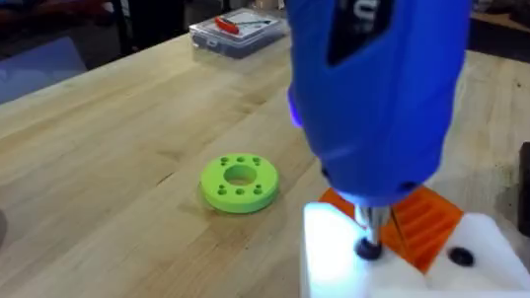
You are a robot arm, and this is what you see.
Planning a pinch grasp on the lime-green disc: how wide is it? Approximately 8.5 centimetres
Identify whichever of the lime-green disc and the blue electric screwdriver lies farther from the camera. The lime-green disc
Next, the distance between the lime-green disc at 241,178 and the blue electric screwdriver at 381,31. Approximately 37.5 centimetres
